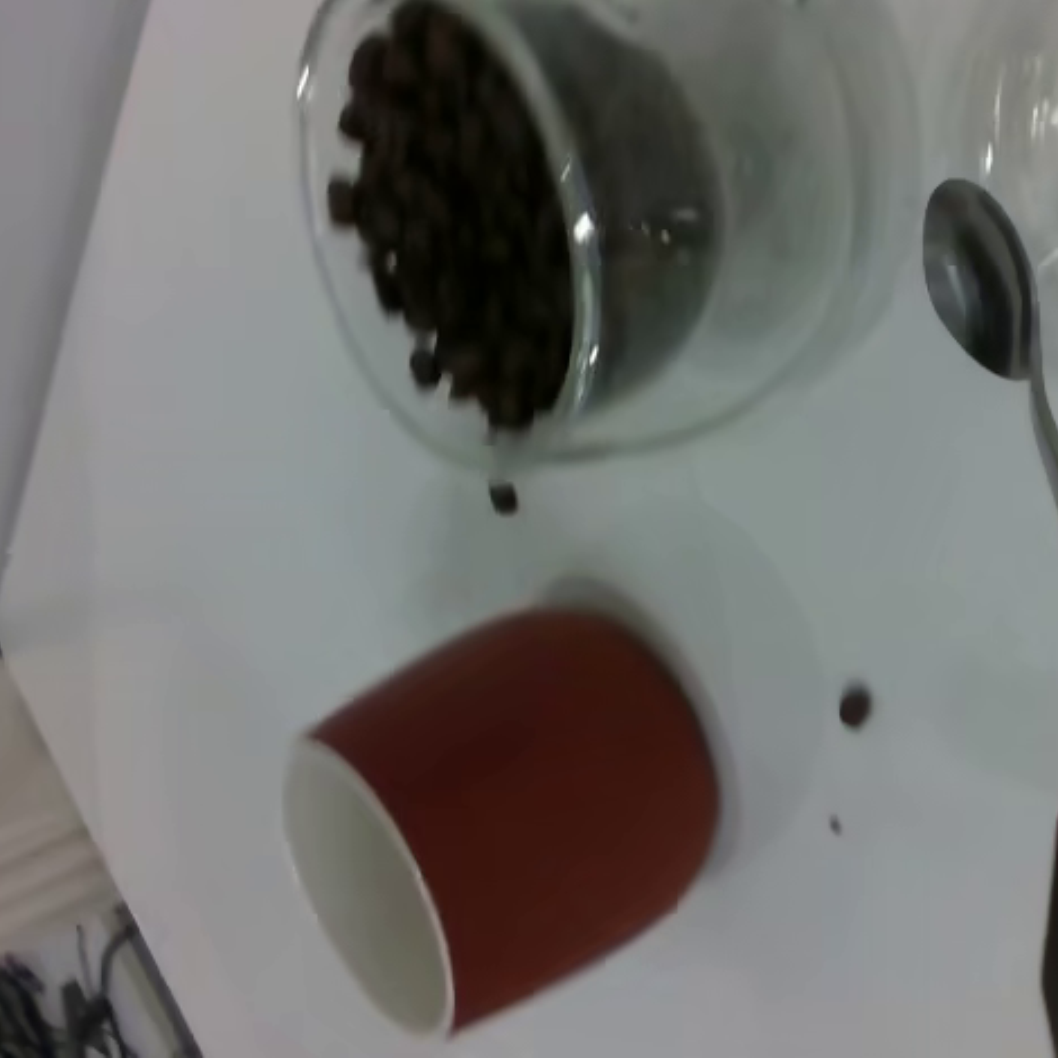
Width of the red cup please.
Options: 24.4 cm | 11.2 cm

11.2 cm

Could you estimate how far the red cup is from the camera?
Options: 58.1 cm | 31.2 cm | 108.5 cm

31.2 cm

